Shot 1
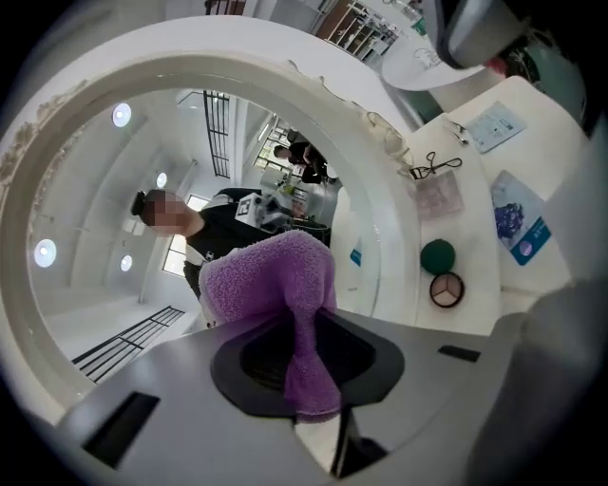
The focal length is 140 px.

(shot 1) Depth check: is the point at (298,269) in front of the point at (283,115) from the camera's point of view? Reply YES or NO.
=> YES
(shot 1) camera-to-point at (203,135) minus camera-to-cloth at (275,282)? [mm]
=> about 3199 millimetres
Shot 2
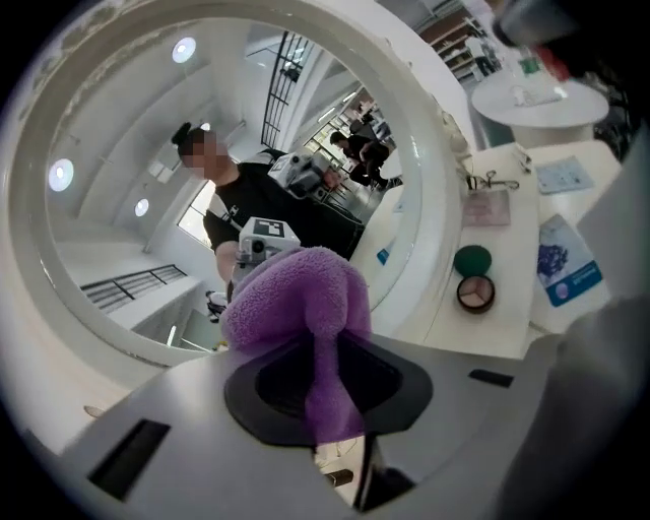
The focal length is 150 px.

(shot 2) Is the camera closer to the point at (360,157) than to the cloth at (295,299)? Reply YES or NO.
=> NO
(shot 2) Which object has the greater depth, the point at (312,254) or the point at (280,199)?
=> the point at (280,199)
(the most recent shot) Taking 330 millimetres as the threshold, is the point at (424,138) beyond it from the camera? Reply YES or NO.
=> NO
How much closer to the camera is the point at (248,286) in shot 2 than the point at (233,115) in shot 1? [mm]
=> 2604 millimetres
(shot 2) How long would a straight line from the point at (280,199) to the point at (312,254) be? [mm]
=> about 528 millimetres
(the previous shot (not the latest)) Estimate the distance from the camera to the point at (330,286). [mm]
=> about 108 millimetres
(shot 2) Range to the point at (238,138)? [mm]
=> about 4315 millimetres
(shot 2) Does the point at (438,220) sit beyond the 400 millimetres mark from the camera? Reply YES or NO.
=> NO
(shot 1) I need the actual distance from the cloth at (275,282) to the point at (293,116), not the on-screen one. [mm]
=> about 228 millimetres
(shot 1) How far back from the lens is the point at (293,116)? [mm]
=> about 173 millimetres
